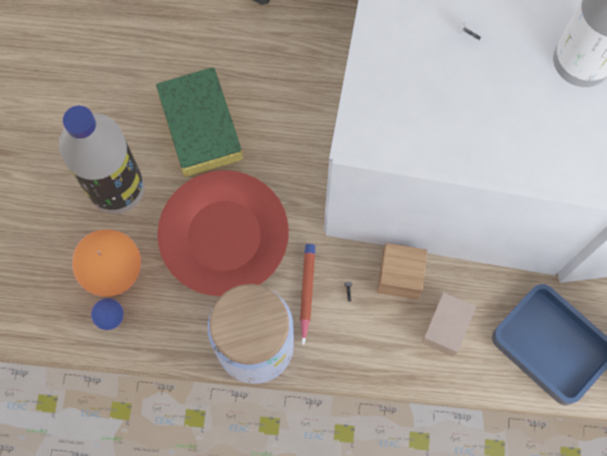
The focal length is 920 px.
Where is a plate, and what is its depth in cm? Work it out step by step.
Location: (222, 232)
Opposite edges: (159, 250), (285, 213)
Size in pixels = √((285 - 159)² + (250 - 213)²) = 131 px
Actual size ≈ 14.8 cm
Depth = focal length · actual size / size in pixels = 920 · 14.8 / 131 = 103.9 cm
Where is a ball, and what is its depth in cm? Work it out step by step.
Location: (107, 313)
Opposite edges: (96, 303), (118, 325)
Size in pixels = √((118 - 96)² + (325 - 303)²) = 31 px
Actual size ≈ 3.4 cm
Depth = focal length · actual size / size in pixels = 920 · 3.4 / 31 = 100.9 cm
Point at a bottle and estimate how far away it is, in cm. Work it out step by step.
Location: (101, 160)
Opposite edges: (72, 172), (127, 145)
Size in pixels = √((127 - 72)² + (172 - 145)²) = 61 px
Actual size ≈ 6.2 cm
Depth = focal length · actual size / size in pixels = 920 · 6.2 / 61 = 93.5 cm
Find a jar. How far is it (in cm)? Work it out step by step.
Location: (251, 333)
Opposite edges: (209, 335), (292, 332)
Size in pixels = √((292 - 209)² + (335 - 332)²) = 83 px
Actual size ≈ 8.3 cm
Depth = focal length · actual size / size in pixels = 920 · 8.3 / 83 = 92.0 cm
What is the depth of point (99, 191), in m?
0.995
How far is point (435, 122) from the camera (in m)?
0.858
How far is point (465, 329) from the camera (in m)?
0.999
